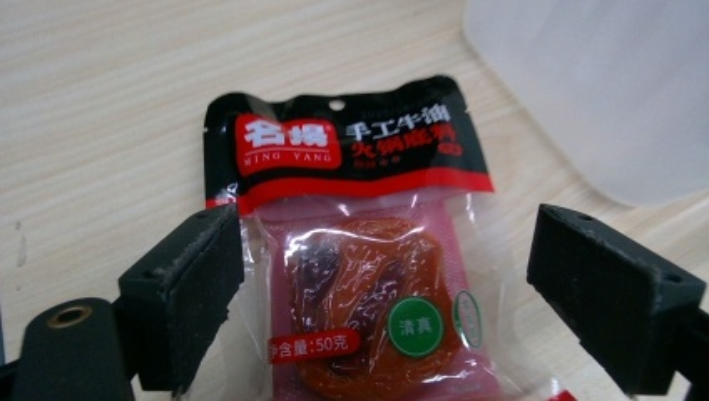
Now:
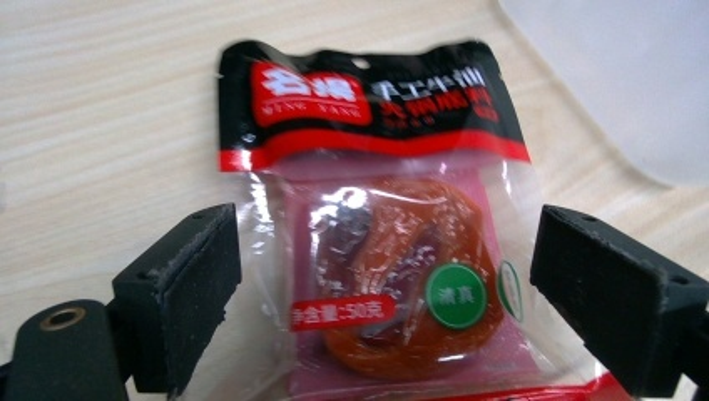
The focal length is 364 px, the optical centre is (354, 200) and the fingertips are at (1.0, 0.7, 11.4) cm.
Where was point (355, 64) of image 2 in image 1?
[330, 106]
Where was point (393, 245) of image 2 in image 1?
[359, 282]
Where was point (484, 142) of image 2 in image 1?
[447, 178]
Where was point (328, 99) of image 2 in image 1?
[301, 146]
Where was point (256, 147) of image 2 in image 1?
[238, 195]
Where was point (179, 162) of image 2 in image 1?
[175, 209]
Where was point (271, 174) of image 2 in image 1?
[252, 218]
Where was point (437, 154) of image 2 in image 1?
[403, 192]
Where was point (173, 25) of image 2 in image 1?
[167, 81]
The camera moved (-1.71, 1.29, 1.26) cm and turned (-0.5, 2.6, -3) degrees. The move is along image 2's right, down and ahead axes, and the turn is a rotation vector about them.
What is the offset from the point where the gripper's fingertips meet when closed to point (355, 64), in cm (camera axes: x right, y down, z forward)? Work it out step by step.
In image 1: (330, 106)
Lens distortion: small
Corrected for the turn = (330, 106) rotated by (0.5, -2.6, 3) degrees = (318, 101)
Parallax in x = 318 - 355 = -37 px
Pixels from centre = 318 - 354 = -36 px
Depth = (focal length * move right - pixels from centre * move ahead) / parallax = (364 * (-1.71) - (-36) * 1.26) / (-37) = (-622.44 - (-45.36)) / (-37) = -577.08 / (-37) = 15.6 cm
Right of the camera = (x - centre x) * depth / focal length = (355 - 354) * 15.6 / 364 = 0.0 cm
Down from the camera = (y - centre y) * depth / focal length = (64 - 200) * 15.6 / 364 = -5.8 cm
Offset = (right, down, depth) - fingertips = (0.0, -5.8, 15.6) - (1.0, 0.7, 11.4) = (-1.0, -6.5, 4.2) cm
Would closing now pinch that exact spot? no
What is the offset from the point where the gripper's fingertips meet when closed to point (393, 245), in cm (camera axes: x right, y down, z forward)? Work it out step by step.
In image 1: (359, 282)
Lens distortion: small
Corrected for the turn = (359, 282) rotated by (0.5, -2.6, 3) degrees = (338, 278)
Parallax in x = 338 - 393 = -55 px
Pixels from centre = 338 - 354 = -16 px
Depth = (focal length * move right - pixels from centre * move ahead) / parallax = (364 * (-1.71) - (-16) * 1.26) / (-55) = (-622.44 - (-20.16)) / (-55) = -602.28 / (-55) = 11.0 cm
Right of the camera = (x - centre x) * depth / focal length = (393 - 354) * 11.0 / 364 = 1.2 cm
Down from the camera = (y - centre y) * depth / focal length = (245 - 200) * 11.0 / 364 = 1.4 cm
Offset = (right, down, depth) - fingertips = (1.2, 1.4, 11.0) - (1.0, 0.7, 11.4) = (0.2, 0.7, -0.4) cm
Would closing now pinch that exact spot? yes
